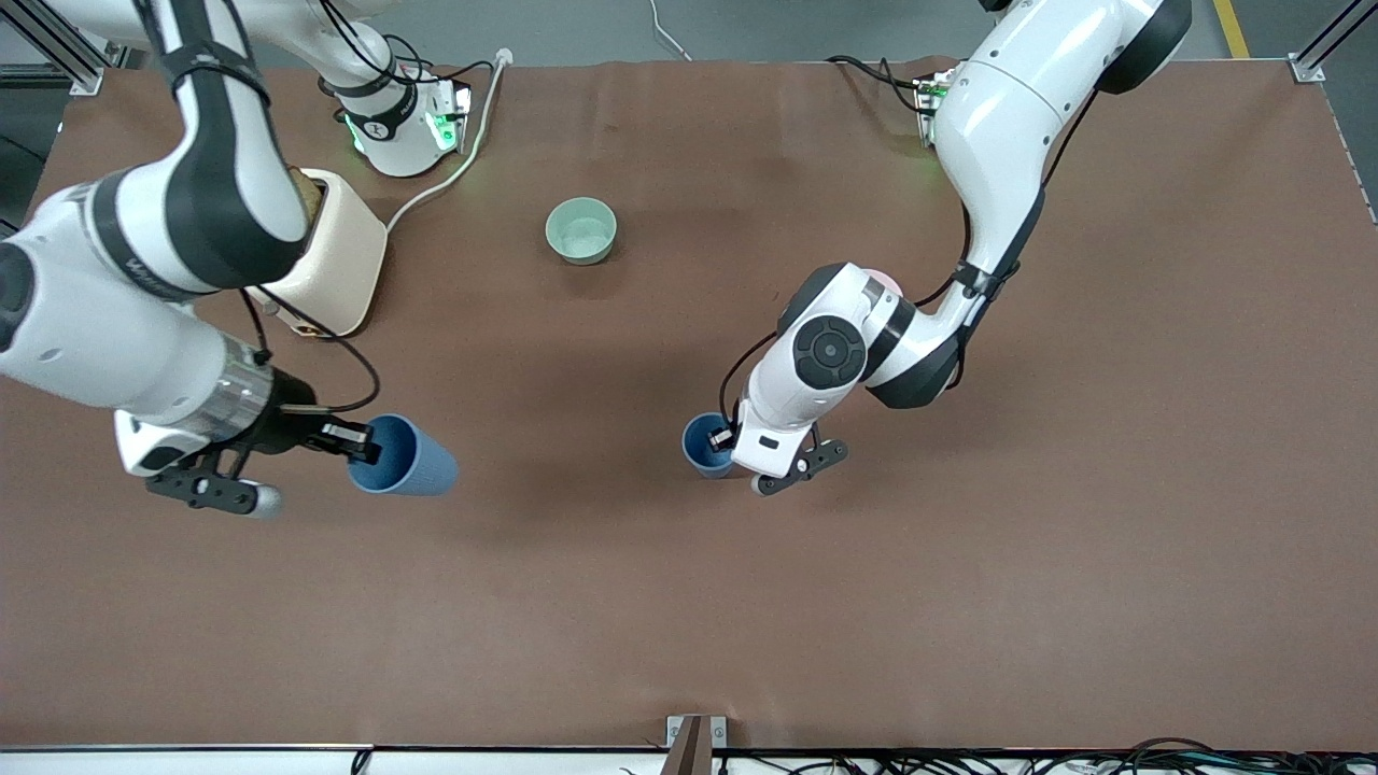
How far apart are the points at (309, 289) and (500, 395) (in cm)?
31.8
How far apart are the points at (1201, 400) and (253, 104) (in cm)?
129.9
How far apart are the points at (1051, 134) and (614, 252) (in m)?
0.749
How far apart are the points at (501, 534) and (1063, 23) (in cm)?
92.5
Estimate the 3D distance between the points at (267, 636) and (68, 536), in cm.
36.2
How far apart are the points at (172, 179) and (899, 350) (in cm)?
60.7
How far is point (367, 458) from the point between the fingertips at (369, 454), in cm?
2.5
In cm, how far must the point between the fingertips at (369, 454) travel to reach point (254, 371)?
21.2
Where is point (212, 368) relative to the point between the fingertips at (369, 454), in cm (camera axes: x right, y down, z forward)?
-1.2, -8.6, -23.3
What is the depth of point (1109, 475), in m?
1.080
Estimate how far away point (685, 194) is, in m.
1.258
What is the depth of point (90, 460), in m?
1.122
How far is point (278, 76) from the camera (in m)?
1.389
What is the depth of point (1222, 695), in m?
0.966
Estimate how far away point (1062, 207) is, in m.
1.252
